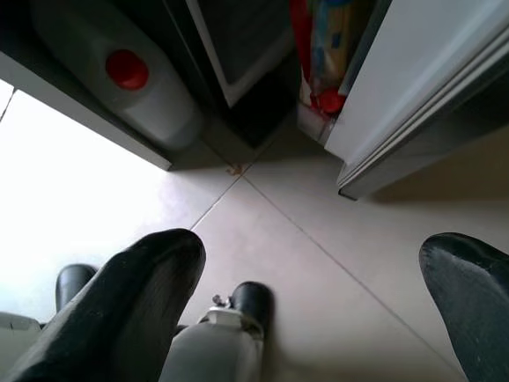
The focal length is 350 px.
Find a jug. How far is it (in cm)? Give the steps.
Position in the image: (115, 74)
Edges: (91, 92), (147, 36)
Size in the image = sqrt((147 - 91)^2 + (92 - 36)^2) = 79 px
Actual size: about 9.7 cm
Depth = focal length * actual size / size in the image = 350 * 9.7 / 79 = 43.0 cm
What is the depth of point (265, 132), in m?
0.634
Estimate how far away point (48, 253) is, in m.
0.639
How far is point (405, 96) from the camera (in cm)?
28.3
